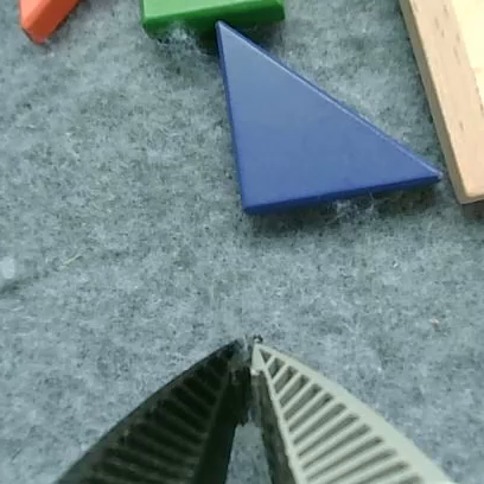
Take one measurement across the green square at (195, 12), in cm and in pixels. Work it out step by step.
Physical size: about 3.4 cm
Edges: (142, 12), (284, 12)
Apparent size = 284 - 142 = 142 px
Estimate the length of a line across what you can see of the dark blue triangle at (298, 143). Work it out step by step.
Physical size: about 3.3 cm
Edges: (253, 211), (331, 96)
Apparent size = sqrt((331 - 253)^2 + (211 - 96)^2) = 139 px
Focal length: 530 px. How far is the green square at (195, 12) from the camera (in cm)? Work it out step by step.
Depth = focal length * physical size / apparent size = 530 * 3.4 / 142 = 12.7 cm
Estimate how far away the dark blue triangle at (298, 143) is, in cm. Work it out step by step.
Depth = focal length * physical size / apparent size = 530 * 3.3 / 139 = 12.6 cm
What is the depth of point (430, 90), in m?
0.13
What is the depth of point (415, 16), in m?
0.13
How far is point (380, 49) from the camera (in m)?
0.14
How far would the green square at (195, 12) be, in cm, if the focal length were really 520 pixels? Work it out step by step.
Depth = focal length * physical size / apparent size = 520 * 3.4 / 142 = 12.5 cm
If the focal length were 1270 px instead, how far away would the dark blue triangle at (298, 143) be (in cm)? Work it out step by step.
Depth = focal length * physical size / apparent size = 1270 * 3.3 / 139 = 30.2 cm
